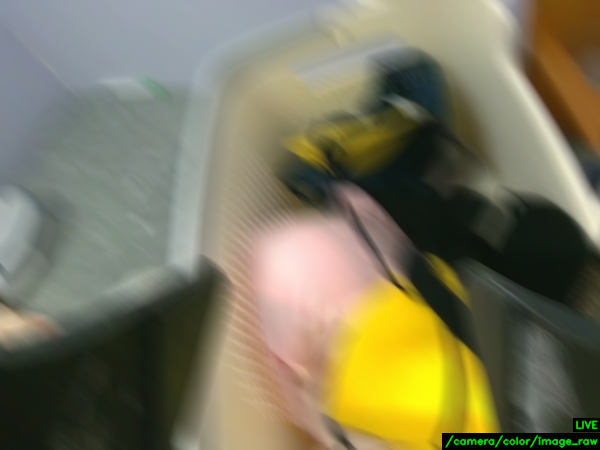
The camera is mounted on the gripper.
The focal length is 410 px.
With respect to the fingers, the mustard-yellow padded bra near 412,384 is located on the right.
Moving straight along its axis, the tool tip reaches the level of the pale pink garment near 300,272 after 9.1 cm.
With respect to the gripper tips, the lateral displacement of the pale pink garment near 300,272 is 3.8 cm to the left.
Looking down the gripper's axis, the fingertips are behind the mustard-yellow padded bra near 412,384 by 1.6 cm.
